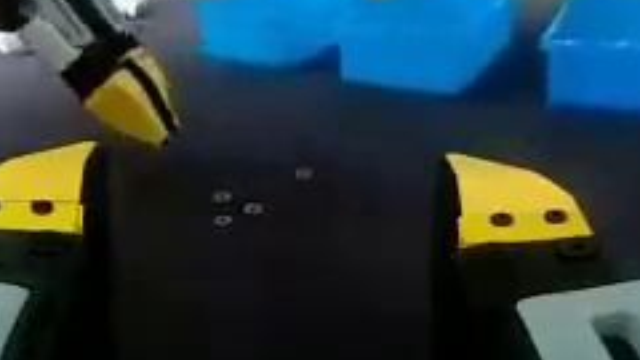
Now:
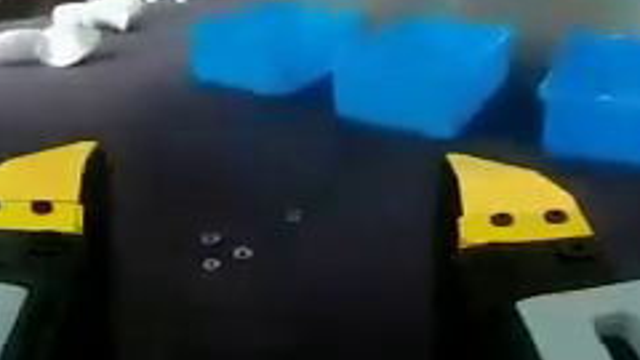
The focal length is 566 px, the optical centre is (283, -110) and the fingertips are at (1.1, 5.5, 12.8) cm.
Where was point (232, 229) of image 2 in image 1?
[240, 188]
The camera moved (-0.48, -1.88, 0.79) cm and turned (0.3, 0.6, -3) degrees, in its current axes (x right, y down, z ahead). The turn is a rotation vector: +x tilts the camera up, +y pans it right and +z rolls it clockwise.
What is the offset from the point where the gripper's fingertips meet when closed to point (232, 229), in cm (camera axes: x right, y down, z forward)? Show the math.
Same point in image 1: (240, 188)
Lens distortion: too large to triangulate
Depth ≈ 27.8 cm
Right of the camera ≈ -2.9 cm
Down from the camera ≈ 19.2 cm
Offset = (right, down, depth) - fingertips = (-2.9, 19.2, 27.8) - (1.1, 5.5, 12.8) = (-4.0, 13.7, 15.0) cm
Would the fingertips close on that exact spot? no
